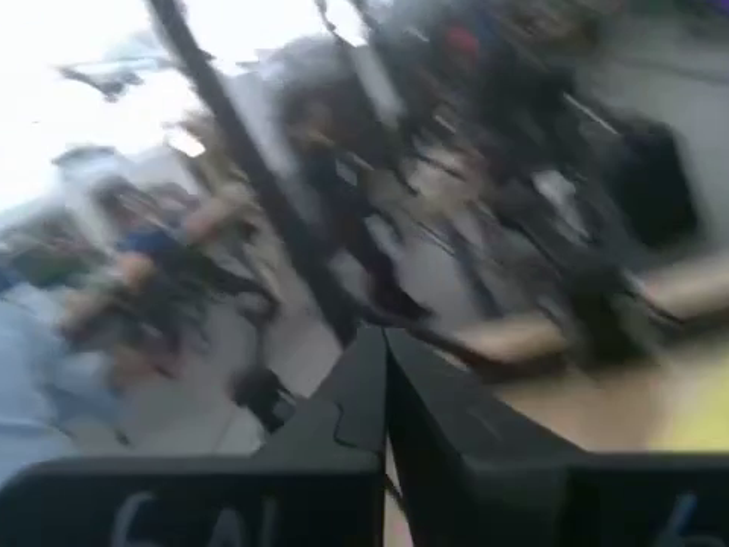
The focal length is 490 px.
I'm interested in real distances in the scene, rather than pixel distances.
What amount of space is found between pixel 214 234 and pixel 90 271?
35.18 inches

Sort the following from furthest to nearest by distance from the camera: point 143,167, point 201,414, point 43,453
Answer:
1. point 143,167
2. point 201,414
3. point 43,453

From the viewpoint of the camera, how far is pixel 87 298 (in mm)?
3304

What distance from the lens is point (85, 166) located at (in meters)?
3.267

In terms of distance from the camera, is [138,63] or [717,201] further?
[138,63]

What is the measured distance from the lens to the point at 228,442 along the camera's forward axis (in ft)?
8.370

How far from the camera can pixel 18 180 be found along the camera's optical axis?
313.0cm

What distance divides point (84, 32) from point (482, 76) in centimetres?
336.8

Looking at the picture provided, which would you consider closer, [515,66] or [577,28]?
[515,66]

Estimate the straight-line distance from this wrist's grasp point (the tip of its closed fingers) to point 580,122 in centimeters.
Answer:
54.1

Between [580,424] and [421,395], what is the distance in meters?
0.660

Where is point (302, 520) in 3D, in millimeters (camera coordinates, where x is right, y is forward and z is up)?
(-4, 34, -17)

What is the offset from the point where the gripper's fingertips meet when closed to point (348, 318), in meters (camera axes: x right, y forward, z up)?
(-0.028, 0.623, -0.048)

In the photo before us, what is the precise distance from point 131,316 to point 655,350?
341.1 centimetres

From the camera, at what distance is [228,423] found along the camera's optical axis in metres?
2.726

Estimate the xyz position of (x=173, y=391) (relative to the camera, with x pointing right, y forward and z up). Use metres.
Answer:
(-1.353, 3.393, -0.835)

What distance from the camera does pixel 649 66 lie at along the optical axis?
3339mm

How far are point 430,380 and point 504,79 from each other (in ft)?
1.897

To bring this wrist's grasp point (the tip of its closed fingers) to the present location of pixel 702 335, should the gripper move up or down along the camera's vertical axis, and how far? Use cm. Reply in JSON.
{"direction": "down", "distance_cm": 6.5}

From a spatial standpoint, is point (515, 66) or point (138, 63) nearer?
point (515, 66)

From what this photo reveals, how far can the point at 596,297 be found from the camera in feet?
2.260

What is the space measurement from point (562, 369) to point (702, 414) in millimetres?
206

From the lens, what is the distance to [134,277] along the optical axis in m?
3.395

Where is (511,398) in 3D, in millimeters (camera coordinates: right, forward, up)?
(219, 753, -189)

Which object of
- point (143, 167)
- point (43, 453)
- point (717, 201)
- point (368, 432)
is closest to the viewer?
point (368, 432)

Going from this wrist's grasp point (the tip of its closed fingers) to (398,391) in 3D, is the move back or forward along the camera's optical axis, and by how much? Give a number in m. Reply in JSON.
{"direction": "back", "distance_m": 0.022}

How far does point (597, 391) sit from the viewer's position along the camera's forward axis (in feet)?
2.259
